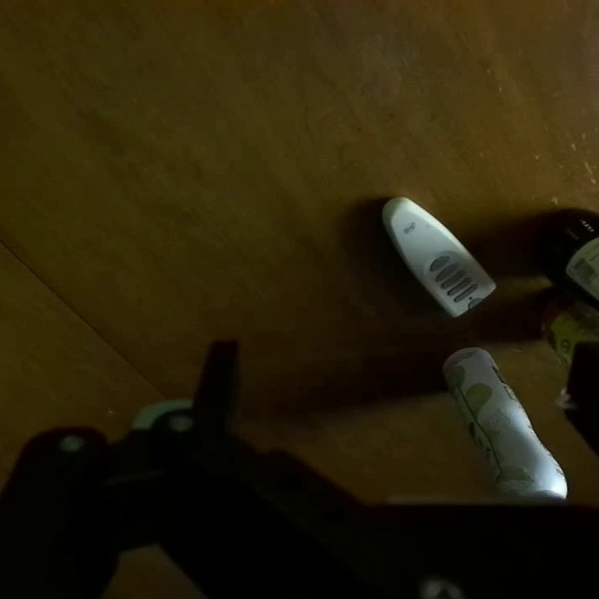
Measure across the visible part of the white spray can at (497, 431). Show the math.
Real size ≈ 5.2 cm
Edges: (475, 442), (528, 417)
Size in pixels = √((528 - 475)² + (442 - 417)²) = 59 px
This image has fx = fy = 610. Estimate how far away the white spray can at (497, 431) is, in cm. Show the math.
Depth = focal length × real size / size in pixels = 610 × 5.2 / 59 = 53.8 cm
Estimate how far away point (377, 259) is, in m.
0.55
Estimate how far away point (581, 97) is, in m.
0.50
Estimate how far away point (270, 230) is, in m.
0.53
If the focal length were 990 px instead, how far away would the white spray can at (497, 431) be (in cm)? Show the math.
Depth = focal length × real size / size in pixels = 990 × 5.2 / 59 = 87.3 cm
